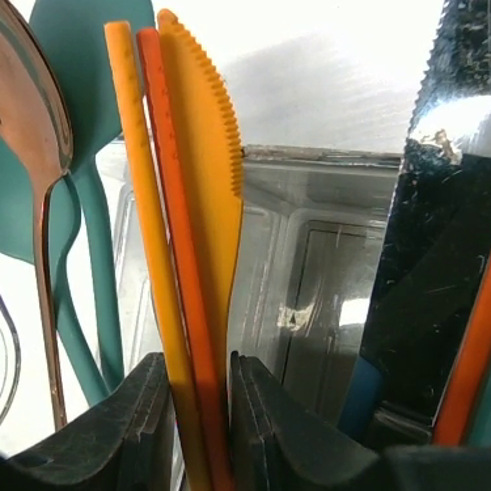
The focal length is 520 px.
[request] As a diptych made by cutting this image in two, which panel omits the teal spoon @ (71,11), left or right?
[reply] right
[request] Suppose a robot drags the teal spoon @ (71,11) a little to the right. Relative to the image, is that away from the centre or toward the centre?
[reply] toward the centre
